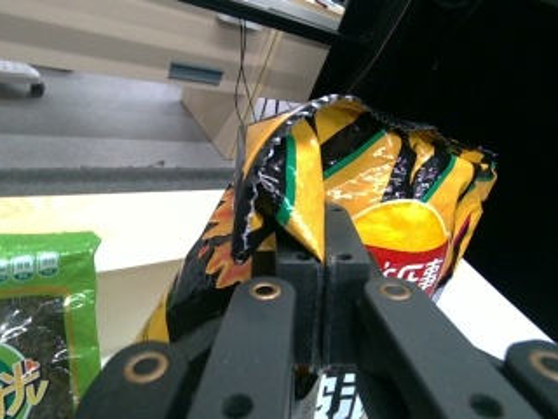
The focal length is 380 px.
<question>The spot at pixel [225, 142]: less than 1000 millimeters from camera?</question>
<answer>No.</answer>
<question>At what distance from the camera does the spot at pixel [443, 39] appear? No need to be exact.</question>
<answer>1295 millimeters.</answer>
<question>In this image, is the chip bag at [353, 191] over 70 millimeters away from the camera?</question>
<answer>Yes.</answer>
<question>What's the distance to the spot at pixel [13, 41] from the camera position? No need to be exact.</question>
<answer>1049 millimeters.</answer>
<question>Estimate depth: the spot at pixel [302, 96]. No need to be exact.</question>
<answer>1712 millimeters.</answer>
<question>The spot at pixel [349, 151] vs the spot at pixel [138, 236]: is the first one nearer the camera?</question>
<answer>Yes.</answer>
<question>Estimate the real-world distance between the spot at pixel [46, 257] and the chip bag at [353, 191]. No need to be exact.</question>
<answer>136 millimeters.</answer>
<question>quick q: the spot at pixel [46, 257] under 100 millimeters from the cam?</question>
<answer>No.</answer>
